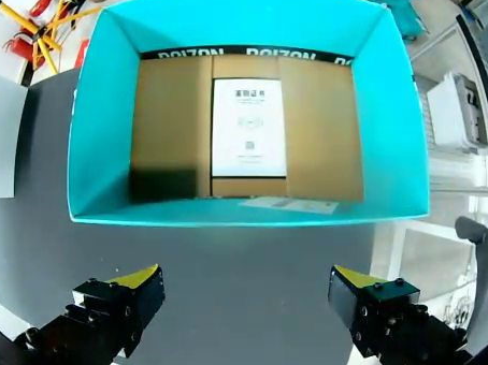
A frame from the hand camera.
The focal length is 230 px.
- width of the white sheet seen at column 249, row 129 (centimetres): 11.4
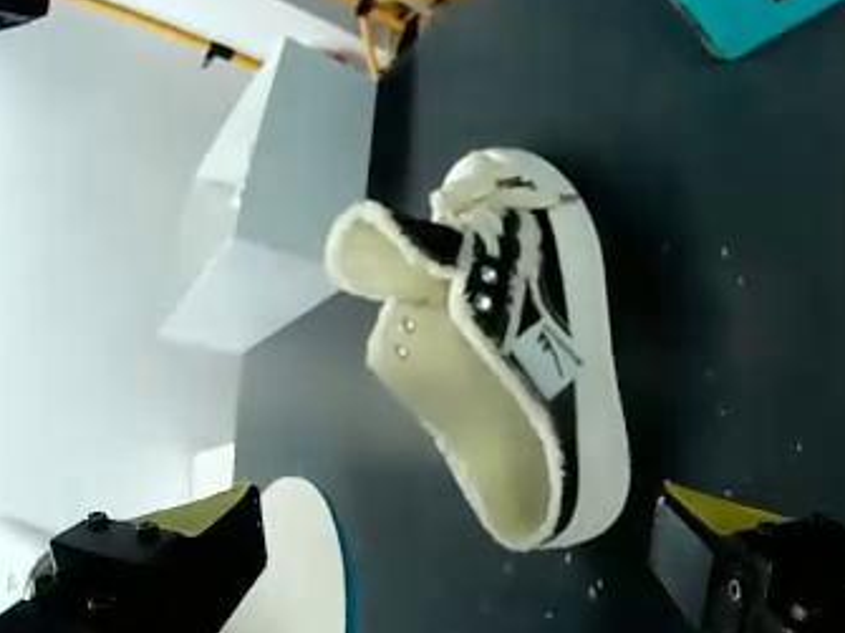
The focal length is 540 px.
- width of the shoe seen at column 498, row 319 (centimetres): 12.6
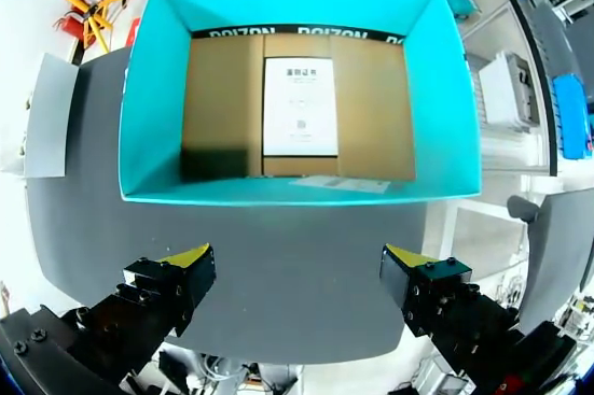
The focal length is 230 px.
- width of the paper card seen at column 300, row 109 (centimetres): 11.4
